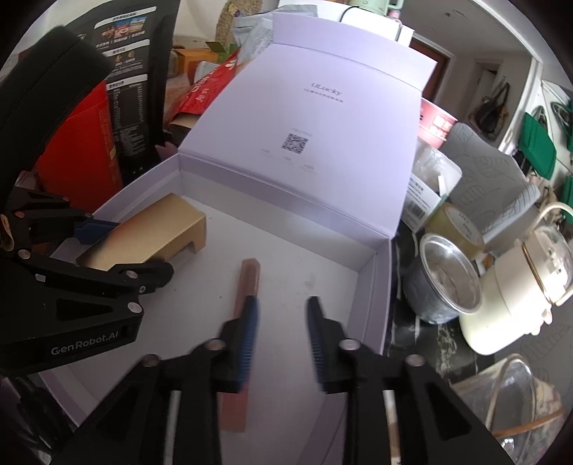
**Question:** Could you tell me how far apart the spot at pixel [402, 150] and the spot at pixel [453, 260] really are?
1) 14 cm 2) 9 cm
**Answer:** 1)

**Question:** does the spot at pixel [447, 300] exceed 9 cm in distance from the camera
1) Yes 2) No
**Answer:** 1)

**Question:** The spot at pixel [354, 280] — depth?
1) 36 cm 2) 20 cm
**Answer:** 2)

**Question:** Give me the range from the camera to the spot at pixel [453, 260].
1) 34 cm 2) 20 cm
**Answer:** 2)

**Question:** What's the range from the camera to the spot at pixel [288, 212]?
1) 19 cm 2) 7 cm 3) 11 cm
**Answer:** 1)

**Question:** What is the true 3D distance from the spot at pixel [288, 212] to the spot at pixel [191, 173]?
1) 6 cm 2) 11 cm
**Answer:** 2)

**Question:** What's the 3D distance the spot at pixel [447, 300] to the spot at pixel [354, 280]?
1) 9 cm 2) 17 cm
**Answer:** 1)

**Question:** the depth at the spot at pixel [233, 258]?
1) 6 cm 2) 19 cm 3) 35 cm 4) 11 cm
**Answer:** 2)

